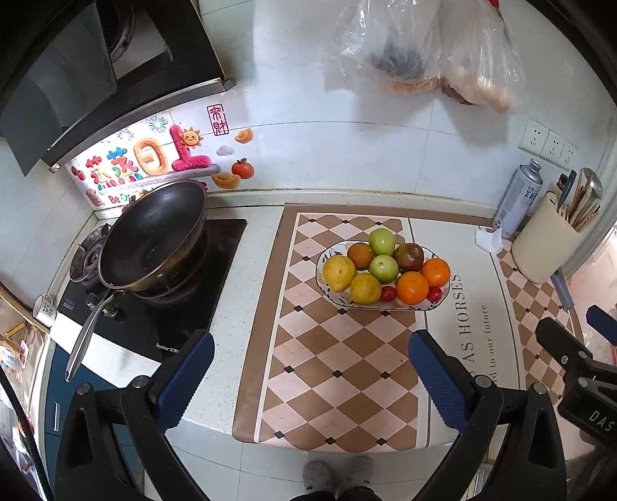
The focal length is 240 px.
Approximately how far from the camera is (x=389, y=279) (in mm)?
421

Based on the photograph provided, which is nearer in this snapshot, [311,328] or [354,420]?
[354,420]

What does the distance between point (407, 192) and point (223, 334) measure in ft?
1.794

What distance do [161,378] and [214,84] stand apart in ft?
1.406

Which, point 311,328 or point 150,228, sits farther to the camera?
point 150,228

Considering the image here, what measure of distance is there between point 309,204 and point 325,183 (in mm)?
77

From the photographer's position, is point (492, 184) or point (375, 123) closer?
point (375, 123)

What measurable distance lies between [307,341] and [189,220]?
0.374 metres

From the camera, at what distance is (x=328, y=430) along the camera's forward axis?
0.308m

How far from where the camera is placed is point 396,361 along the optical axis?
0.368m

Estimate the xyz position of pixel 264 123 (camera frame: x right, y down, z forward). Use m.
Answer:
(-0.100, -0.303, 0.449)

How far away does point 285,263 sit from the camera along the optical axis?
51.2cm

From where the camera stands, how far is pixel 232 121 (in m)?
0.443

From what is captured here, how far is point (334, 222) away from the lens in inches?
22.63

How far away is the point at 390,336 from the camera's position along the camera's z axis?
0.397 m

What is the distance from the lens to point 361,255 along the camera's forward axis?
1.448 feet

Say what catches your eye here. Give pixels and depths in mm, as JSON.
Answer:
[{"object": "black wok", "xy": [154, 237], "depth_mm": 504}, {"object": "dark red apple", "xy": [409, 257], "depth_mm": 426}, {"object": "patterned oval plate", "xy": [323, 284], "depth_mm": 448}]

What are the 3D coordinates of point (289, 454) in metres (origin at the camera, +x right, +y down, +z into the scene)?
(-0.094, 0.892, 0.822)
